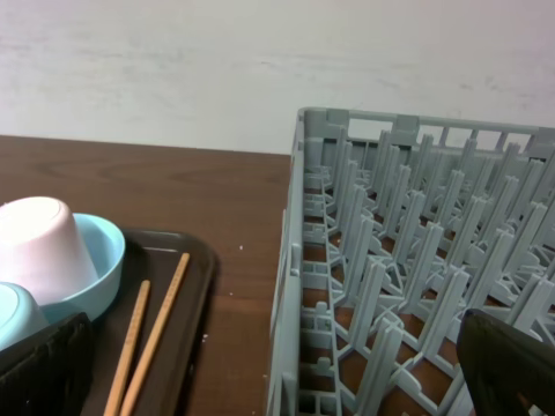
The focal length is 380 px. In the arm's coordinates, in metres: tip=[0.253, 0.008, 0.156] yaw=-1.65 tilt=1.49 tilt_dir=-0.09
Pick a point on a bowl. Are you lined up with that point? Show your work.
Bowl: pixel (103, 260)
Going straight down, the gripper lands: below the picture
Error right in the picture ≈ -0.141 m
Error up in the picture ≈ 0.200 m
Picture right, in the arm's axes = (cos(yaw), sin(yaw)) = (cos(-1.65), sin(-1.65)) = (-0.079, -0.997)
Picture up, in the arm's axes = (-sin(yaw), cos(yaw)) = (0.997, -0.079)
Move = error right × picture right + error up × picture up = -0.141 × (-0.079, -0.997) + 0.200 × (0.997, -0.079) = (0.211, 0.125) m
Goal = tip + move = (0.253, 0.008) + (0.211, 0.125) = (0.464, 0.133) m
Length of the move = √(0.211² + 0.125²) = 0.245 m
Lined up (within 0.02 m)? 0.245 ≥ 0.02, so no
